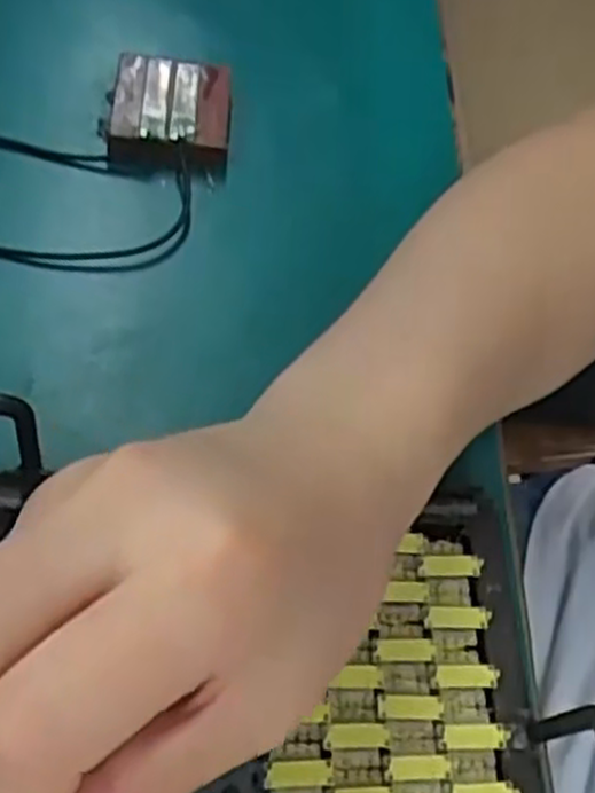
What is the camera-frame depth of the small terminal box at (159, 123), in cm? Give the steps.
Opposite edges: (103, 120), (231, 120)
Physical span across the line of sight ≈ 5.3 cm
Span in pixels = 231 − 103 = 128 px
Focal length ≈ 890 px
Distance from the camera = focal length × physical span / span in pixels = 890 × 5.3 / 128 = 36.9 cm
